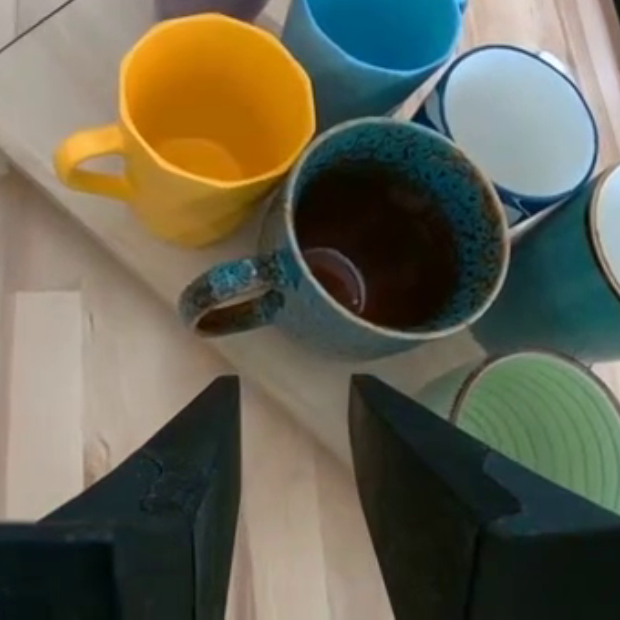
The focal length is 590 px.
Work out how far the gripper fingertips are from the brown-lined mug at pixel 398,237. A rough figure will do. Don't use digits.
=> twenty-two centimetres
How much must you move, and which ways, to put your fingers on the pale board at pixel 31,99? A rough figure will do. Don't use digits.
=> fourteen centimetres to the left; four centimetres up; twenty-seven centimetres forward
